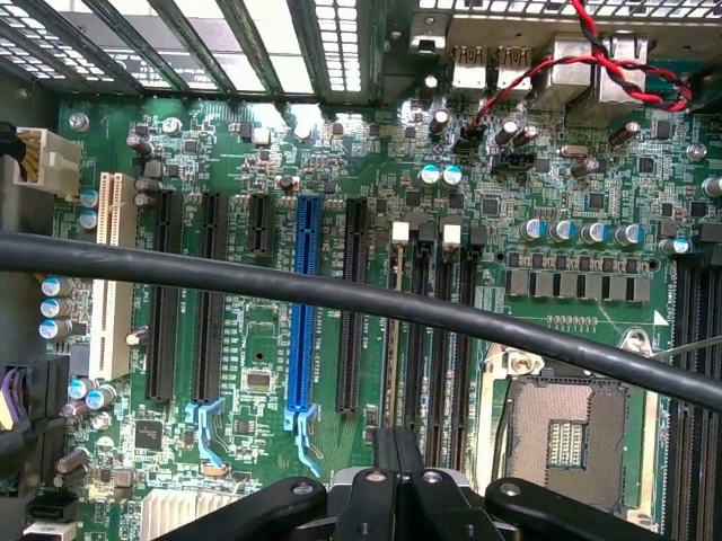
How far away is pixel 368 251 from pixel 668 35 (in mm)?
139

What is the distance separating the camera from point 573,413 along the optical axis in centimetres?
19.1

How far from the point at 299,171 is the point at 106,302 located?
0.098 m

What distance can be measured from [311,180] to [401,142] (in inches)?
1.68

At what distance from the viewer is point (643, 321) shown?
0.192 m

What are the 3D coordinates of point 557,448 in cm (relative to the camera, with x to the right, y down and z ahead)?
(8.6, 7.5, 19.1)

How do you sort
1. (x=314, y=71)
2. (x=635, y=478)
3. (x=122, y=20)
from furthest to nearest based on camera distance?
(x=635, y=478) → (x=314, y=71) → (x=122, y=20)

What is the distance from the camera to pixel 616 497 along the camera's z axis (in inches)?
7.48

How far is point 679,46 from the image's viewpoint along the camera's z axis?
0.169 meters

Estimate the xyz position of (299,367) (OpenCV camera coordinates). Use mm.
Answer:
(-25, 39, 187)

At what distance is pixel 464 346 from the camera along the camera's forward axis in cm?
19.2

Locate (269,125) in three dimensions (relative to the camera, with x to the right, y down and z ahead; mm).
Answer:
(-40, -67, 196)

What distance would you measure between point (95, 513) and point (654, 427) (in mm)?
250

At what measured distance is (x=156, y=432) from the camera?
195mm

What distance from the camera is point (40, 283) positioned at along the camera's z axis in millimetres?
194

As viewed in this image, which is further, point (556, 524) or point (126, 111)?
point (126, 111)

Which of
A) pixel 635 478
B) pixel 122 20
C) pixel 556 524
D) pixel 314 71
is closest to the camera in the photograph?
pixel 556 524

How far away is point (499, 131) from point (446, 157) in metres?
0.026

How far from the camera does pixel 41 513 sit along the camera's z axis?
0.190 metres

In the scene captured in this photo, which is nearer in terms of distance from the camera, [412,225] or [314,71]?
[314,71]

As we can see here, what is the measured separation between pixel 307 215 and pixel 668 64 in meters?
0.161

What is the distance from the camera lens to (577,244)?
0.632 feet

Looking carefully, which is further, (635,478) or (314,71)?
(635,478)
